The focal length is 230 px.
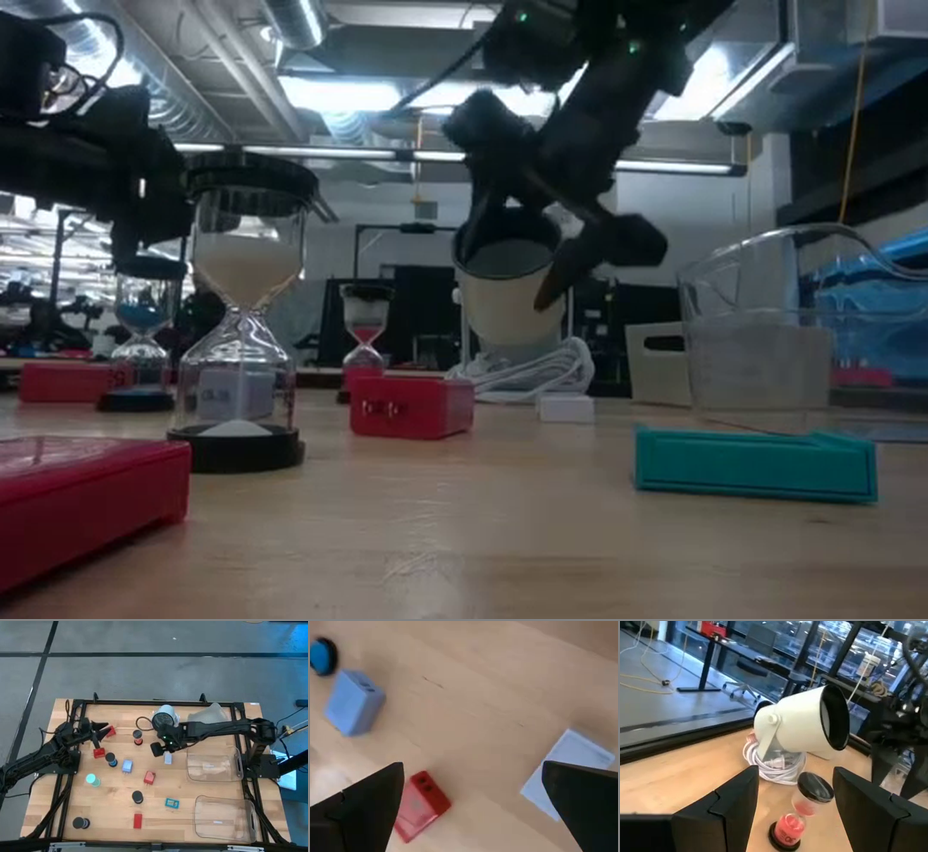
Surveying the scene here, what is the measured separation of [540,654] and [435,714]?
0.103m

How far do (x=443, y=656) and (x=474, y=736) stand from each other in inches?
3.01

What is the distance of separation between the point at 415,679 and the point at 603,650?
6.07 inches

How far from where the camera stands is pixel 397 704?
9.26 inches

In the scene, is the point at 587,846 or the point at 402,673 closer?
the point at 587,846

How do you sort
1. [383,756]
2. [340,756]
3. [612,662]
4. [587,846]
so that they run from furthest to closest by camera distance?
[340,756] → [383,756] → [612,662] → [587,846]

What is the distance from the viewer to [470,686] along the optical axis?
0.200 m

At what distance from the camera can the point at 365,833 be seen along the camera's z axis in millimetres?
70

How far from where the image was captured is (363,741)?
0.868 feet

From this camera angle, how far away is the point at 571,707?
171 millimetres

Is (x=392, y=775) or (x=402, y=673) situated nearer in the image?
(x=392, y=775)

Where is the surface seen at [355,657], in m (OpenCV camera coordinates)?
(-0.119, -0.087, 0.249)

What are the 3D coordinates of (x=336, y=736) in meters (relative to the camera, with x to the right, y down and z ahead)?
(-0.160, 0.000, 0.283)

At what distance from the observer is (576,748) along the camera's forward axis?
0.173 metres

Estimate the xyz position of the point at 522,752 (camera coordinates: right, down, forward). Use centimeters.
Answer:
(4.7, 1.3, 19.1)

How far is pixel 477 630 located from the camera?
190 mm

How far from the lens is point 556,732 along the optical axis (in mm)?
178

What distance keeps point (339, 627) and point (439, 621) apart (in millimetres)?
131

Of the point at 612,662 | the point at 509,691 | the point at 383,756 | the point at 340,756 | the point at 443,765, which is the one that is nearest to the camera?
the point at 612,662

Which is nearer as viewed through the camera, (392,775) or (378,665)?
(392,775)

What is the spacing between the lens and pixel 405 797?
219 mm

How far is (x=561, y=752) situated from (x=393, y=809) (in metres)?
0.134

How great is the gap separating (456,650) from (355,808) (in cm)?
16.7
